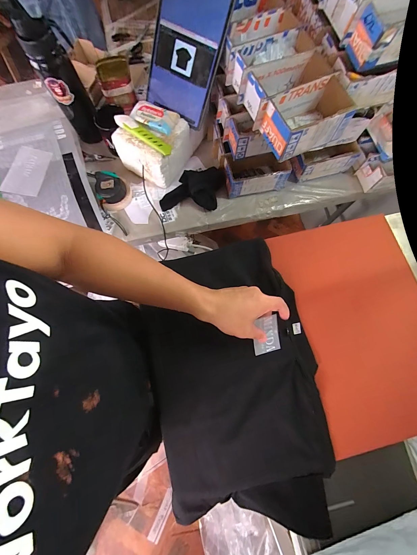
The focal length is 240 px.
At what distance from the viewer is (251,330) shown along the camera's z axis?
0.371 metres

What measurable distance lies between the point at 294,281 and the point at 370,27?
1.524 ft

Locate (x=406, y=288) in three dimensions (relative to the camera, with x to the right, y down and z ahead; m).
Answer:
(0.404, 0.023, 0.493)

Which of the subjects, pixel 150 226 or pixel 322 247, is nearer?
pixel 322 247

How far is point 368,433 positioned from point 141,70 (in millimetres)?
1117

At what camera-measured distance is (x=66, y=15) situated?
0.879 meters

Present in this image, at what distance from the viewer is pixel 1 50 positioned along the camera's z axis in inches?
68.47

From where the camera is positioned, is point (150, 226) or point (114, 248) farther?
point (150, 226)

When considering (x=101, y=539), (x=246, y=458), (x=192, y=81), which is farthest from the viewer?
(x=101, y=539)

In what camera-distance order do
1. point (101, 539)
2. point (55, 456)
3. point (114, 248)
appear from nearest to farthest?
1. point (55, 456)
2. point (114, 248)
3. point (101, 539)

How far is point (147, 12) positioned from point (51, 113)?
0.596 m

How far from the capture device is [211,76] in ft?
1.764

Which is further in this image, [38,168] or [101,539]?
[101,539]

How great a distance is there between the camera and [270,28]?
0.542 meters

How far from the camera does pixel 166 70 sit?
56.7 cm

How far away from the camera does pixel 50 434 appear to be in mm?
191

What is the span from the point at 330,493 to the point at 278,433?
0.720 feet

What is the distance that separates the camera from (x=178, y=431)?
1.336ft

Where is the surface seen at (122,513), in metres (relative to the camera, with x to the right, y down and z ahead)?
(-0.377, 1.042, 1.068)

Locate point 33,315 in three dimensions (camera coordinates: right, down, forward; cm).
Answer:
(-14.0, 3.0, 19.4)

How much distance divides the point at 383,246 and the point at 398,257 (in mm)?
39

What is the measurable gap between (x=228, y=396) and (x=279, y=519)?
0.284 m

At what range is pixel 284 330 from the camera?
17.07 inches
